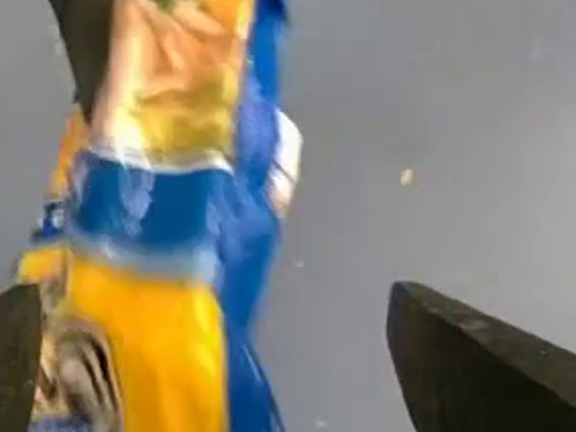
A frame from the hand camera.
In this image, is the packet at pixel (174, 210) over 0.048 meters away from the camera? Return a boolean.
true
